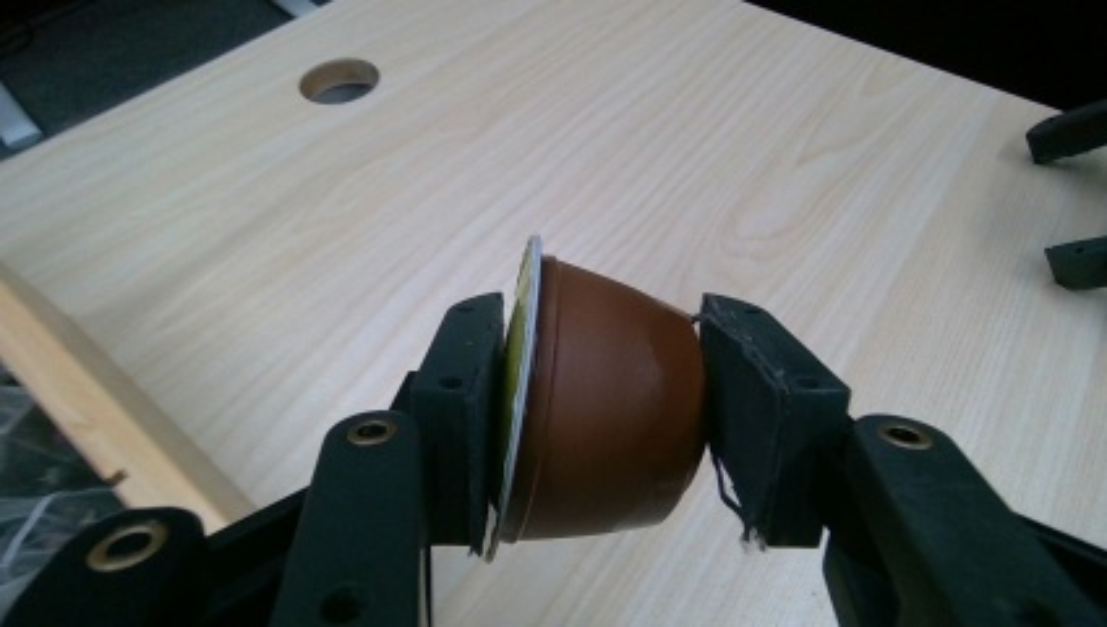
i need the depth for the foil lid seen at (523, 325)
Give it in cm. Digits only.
8.7

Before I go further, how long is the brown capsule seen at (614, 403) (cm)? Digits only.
4.2

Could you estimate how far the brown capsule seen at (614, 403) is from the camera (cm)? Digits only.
8.7

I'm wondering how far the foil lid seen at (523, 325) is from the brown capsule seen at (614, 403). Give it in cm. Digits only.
1.8

